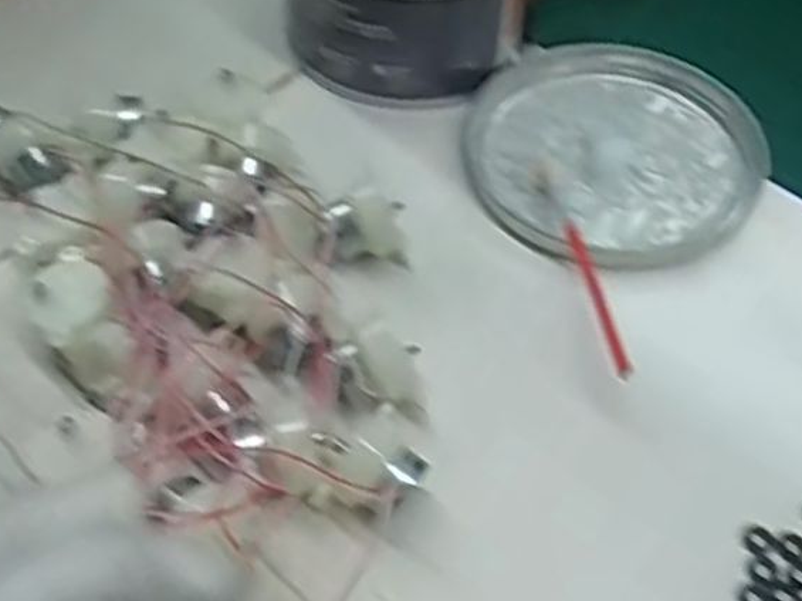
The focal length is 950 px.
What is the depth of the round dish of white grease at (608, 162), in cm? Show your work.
Edges: (462, 156), (769, 156)
Real size ≈ 14.0 cm
Apparent size = 769 - 462 = 307 px
Distance from the camera = focal length * real size / apparent size = 950 * 14.0 / 307 = 43.3 cm
